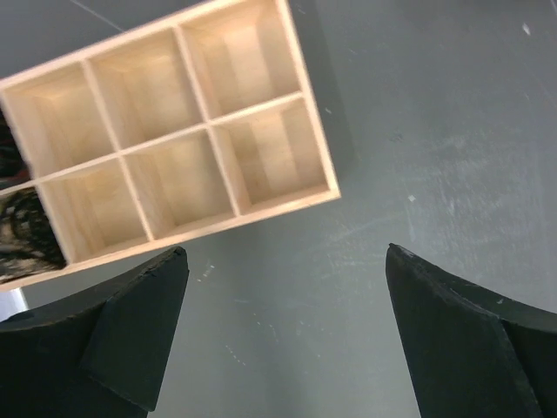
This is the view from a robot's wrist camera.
Please report the left/right offset of the wooden divider box located at <174, 140> from the gripper. (Unit: mm) Format: JSON Count right as positive.

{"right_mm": -89}

what's the forward distance to the wooden divider box located at <174, 140> from the fingertips along the tool axis
(Unit: mm) Format: JSON

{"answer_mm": 135}

